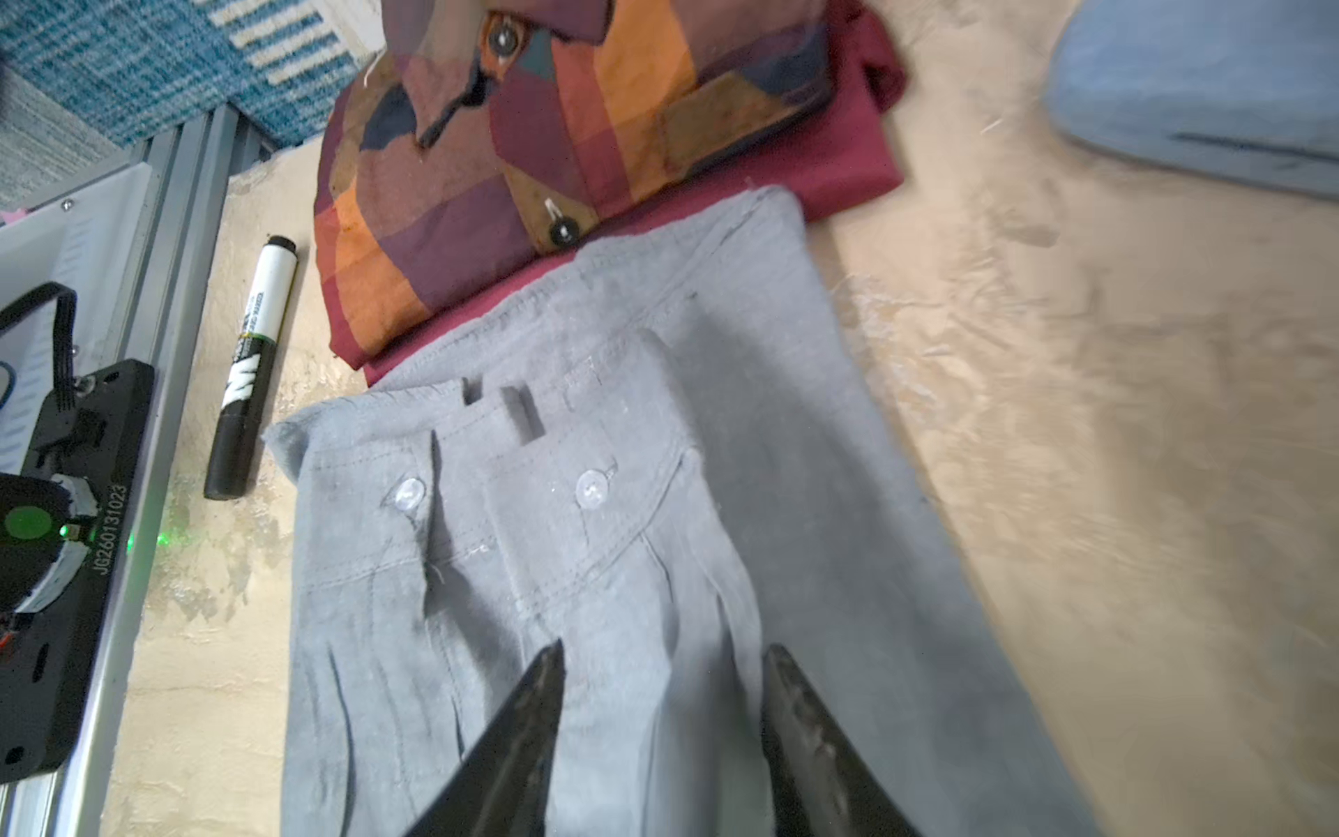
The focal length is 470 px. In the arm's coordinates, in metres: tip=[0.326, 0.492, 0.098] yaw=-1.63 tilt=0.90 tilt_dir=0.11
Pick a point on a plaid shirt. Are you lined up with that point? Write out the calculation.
Plaid shirt: at (527, 114)
Spot straight below the gripper: (703, 661)
Offset right in the image: about -0.053 m
Offset up in the image: about 0.181 m
Image right, in the arm's axes = (cos(yaw), sin(yaw)) = (cos(-1.63), sin(-1.63)) = (-0.059, -0.998)
Image up, in the arm's axes = (-sin(yaw), cos(yaw)) = (0.998, -0.059)
Move = offset right * image right + offset up * image up = -0.053 * (-0.059, -0.998) + 0.181 * (0.998, -0.059) = (0.184, 0.042) m
Target = tip + move = (0.326, 0.492) + (0.184, 0.042) = (0.510, 0.534) m
Length of the move = sqrt(0.184^2 + 0.042^2) = 0.189 m
Lined up (within 0.02 m)? 0.189 >= 0.02, so no
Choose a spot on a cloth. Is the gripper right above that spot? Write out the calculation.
Cloth: at (830, 161)
Spot straight below the gripper: (703, 661)
Offset right in the image: about 0.063 m
Offset up in the image: about 0.173 m
Image right, in the arm's axes = (cos(yaw), sin(yaw)) = (cos(-1.63), sin(-1.63)) = (-0.059, -0.998)
Image up, in the arm's axes = (-sin(yaw), cos(yaw)) = (0.998, -0.059)
Move = offset right * image right + offset up * image up = 0.063 * (-0.059, -0.998) + 0.173 * (0.998, -0.059) = (0.169, -0.073) m
Target = tip + move = (0.326, 0.492) + (0.169, -0.073) = (0.495, 0.419) m
Length of the move = sqrt(0.169^2 + (-0.073)^2) = 0.184 m
Lined up (within 0.02 m)? 0.184 >= 0.02, so no
